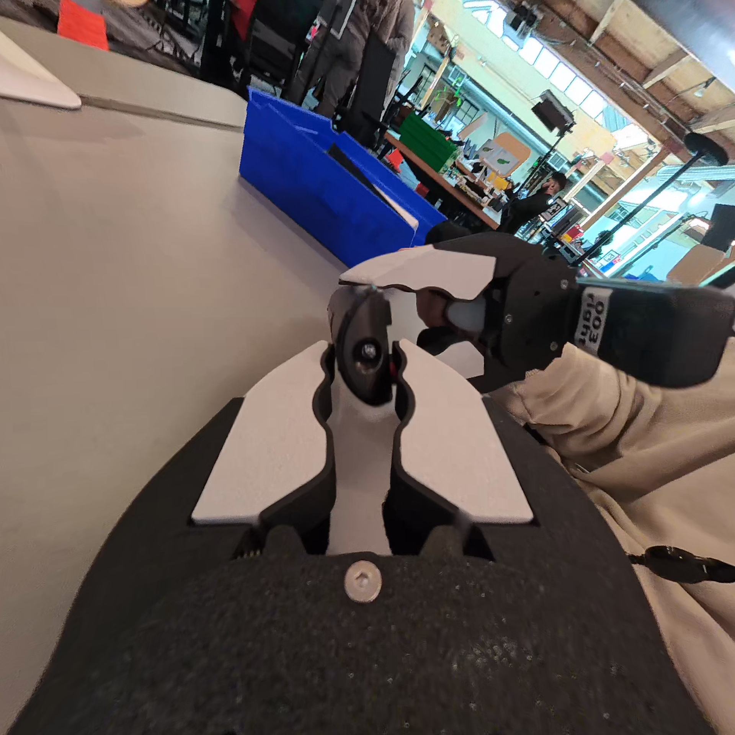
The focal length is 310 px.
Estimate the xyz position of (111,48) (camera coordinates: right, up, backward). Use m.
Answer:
(-1.802, 2.241, -2.168)

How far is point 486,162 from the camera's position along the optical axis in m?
2.329

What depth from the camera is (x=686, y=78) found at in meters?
4.235

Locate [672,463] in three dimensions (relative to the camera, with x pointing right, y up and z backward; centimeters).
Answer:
(33.2, -10.4, -33.5)

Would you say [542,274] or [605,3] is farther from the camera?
[605,3]

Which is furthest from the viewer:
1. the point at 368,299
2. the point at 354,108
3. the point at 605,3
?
the point at 605,3

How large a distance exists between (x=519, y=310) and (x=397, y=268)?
84mm

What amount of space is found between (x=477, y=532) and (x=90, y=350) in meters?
0.235

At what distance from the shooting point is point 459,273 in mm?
181

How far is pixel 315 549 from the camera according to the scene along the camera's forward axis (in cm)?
18.6

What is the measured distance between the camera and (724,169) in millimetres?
4275

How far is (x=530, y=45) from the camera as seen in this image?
194.24 inches

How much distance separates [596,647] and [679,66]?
713.5 centimetres

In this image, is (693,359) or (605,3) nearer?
(693,359)

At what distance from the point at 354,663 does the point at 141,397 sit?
7.93 inches

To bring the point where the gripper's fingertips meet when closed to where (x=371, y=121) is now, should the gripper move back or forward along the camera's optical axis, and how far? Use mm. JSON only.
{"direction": "forward", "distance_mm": 1601}

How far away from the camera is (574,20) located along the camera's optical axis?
4.643 metres

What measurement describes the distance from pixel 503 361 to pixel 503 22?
7.376 meters

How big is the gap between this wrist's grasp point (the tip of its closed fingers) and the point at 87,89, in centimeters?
53.1

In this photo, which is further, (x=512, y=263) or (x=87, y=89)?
(x=87, y=89)

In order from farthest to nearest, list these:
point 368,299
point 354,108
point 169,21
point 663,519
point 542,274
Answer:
point 169,21 > point 354,108 > point 663,519 > point 542,274 > point 368,299

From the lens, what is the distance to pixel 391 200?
53.5 cm

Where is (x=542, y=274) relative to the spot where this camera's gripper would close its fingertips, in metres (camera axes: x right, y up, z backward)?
(0.109, 0.048, -0.046)

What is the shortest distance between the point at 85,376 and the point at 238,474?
17.5 centimetres

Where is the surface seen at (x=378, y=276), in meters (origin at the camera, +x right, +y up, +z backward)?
(0.006, 0.050, -0.169)

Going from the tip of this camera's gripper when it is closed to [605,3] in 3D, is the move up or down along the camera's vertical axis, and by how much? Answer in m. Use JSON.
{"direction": "up", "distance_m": 4.885}

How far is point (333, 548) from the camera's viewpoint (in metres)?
0.192
